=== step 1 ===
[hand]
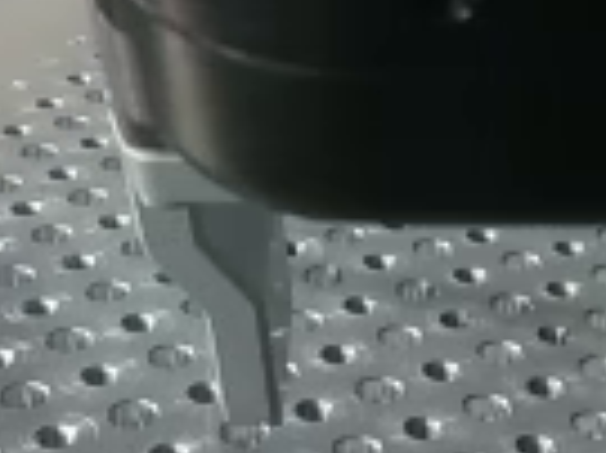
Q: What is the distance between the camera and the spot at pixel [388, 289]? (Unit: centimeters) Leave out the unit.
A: 28.4
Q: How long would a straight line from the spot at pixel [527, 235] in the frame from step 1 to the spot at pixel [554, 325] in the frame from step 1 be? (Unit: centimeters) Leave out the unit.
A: 4.1
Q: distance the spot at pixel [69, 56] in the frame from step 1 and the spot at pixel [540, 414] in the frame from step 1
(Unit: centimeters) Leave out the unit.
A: 21.1
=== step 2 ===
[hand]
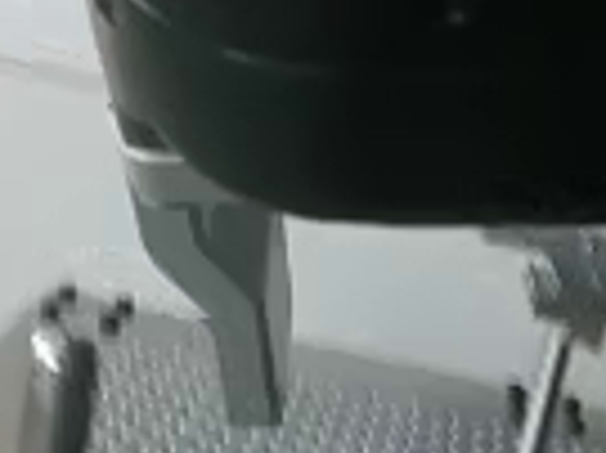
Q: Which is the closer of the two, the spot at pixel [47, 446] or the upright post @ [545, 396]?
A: spot at pixel [47, 446]
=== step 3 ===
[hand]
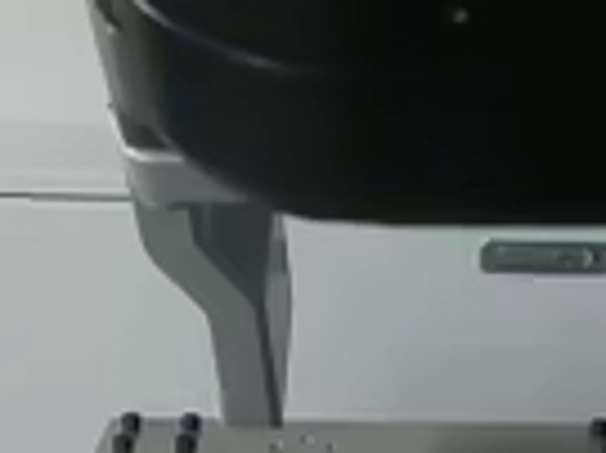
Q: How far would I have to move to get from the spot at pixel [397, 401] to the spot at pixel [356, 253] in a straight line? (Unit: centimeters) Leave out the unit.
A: 14.1
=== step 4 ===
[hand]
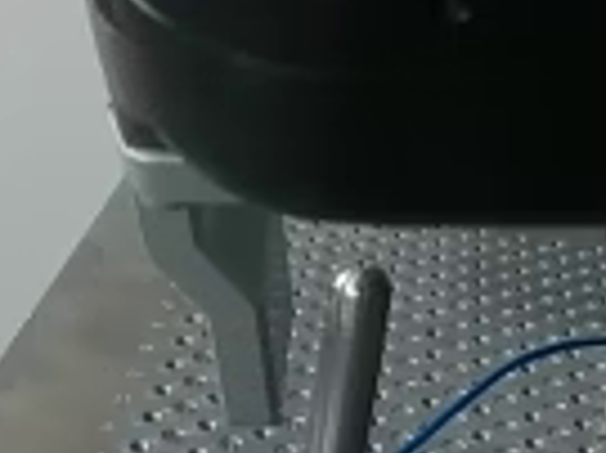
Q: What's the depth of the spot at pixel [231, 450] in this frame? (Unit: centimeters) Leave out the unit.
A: 47.8
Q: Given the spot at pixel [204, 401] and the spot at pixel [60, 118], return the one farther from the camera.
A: spot at pixel [60, 118]
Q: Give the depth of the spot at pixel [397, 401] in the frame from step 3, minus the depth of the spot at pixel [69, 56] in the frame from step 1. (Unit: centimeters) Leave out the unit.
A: 79.4
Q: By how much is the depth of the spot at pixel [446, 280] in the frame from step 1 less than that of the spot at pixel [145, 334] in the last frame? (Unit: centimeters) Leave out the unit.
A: 26.1
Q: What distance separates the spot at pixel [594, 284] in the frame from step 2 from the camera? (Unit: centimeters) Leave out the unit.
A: 50.4
